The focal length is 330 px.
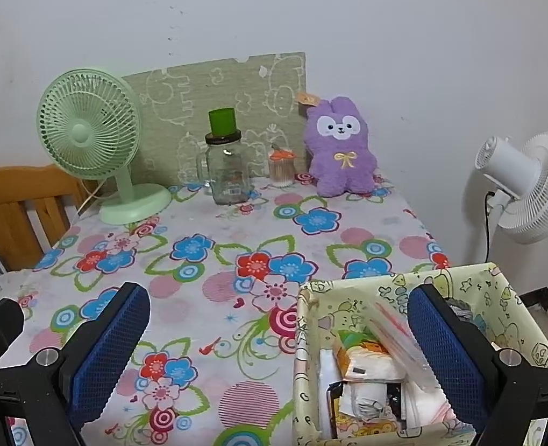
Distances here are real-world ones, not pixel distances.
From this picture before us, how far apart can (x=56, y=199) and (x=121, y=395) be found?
70.5cm

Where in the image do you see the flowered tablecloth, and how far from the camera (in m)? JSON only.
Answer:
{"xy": [226, 256], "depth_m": 0.512}

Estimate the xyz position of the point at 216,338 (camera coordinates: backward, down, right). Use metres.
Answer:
(-0.368, 0.136, -0.066)

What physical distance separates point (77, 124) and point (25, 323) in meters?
0.34

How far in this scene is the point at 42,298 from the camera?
43.4 centimetres

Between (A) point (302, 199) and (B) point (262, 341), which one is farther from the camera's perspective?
(A) point (302, 199)

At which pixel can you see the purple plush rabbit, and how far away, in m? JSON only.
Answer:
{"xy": [342, 148], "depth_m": 0.638}

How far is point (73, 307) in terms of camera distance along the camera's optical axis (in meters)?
0.42

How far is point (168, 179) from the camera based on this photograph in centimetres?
79.7

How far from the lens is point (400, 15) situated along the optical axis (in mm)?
609

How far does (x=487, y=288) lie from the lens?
0.896 ft

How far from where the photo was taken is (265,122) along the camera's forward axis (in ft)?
2.41

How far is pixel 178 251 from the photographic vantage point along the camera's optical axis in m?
0.54

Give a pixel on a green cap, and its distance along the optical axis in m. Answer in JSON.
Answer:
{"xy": [222, 123], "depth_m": 0.605}

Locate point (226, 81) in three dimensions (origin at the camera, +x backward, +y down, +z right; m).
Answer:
(-0.687, -0.313, -0.108)

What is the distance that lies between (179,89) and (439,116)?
635 millimetres

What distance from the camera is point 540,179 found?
1.891 feet

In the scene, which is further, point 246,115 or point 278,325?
point 246,115

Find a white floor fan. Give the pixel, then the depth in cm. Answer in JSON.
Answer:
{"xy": [533, 186], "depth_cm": 59.4}

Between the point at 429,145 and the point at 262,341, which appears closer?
the point at 262,341

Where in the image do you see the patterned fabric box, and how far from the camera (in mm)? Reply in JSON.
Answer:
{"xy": [517, 310], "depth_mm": 220}

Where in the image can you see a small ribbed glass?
[281, 170]

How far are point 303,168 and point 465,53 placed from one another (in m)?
0.52
